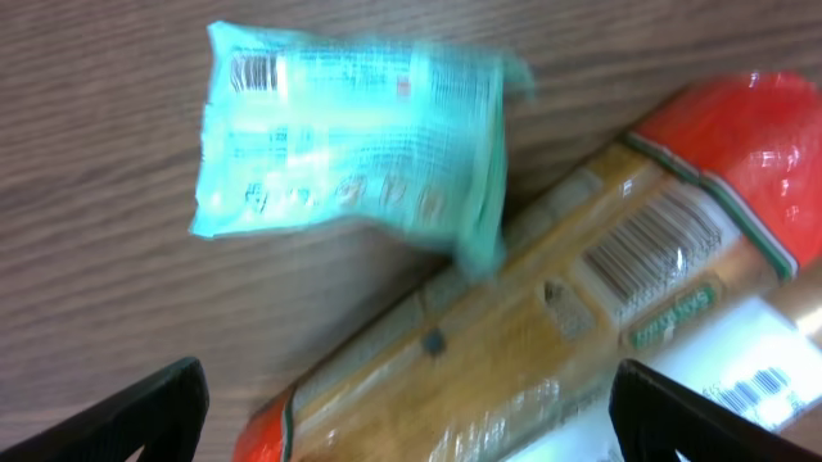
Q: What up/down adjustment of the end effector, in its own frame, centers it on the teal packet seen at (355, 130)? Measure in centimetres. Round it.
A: Up by 4 centimetres
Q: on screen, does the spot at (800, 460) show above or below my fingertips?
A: Below
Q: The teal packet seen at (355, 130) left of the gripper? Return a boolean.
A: True
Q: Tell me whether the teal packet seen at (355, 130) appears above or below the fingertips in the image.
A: Above
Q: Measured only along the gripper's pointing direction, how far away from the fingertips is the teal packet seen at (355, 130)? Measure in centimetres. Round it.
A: 8 centimetres
